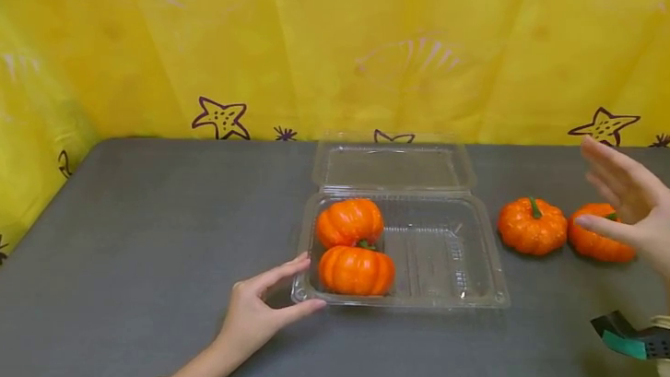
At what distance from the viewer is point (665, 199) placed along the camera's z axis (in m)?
0.342

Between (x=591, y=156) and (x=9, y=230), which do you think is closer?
(x=591, y=156)

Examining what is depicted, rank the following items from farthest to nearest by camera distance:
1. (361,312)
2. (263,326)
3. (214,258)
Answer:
(214,258), (361,312), (263,326)

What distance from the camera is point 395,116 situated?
0.687 m

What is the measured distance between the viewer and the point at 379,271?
0.462 meters

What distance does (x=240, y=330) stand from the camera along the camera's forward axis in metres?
0.432

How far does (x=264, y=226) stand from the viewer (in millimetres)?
602

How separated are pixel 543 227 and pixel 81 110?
0.719m

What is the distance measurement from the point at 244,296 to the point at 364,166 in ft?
1.082

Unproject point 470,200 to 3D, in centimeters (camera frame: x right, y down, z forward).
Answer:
(17.7, 1.7, 55.3)

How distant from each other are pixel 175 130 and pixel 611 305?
2.284ft

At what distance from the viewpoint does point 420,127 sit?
697 mm

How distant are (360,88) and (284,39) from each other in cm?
14.1

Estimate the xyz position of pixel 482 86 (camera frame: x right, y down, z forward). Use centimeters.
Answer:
(22.5, -17.3, 63.7)

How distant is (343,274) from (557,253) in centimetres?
29.4

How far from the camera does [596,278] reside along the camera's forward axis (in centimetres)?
51.9

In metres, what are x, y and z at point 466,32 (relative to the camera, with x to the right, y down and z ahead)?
(0.182, -0.239, 0.572)

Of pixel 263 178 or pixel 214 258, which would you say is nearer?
pixel 214 258

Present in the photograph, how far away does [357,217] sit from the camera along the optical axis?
51.0cm

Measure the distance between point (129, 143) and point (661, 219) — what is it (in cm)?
76.1

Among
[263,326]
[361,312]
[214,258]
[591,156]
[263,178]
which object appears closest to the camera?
[591,156]

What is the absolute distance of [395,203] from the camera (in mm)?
610

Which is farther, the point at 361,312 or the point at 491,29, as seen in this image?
the point at 491,29
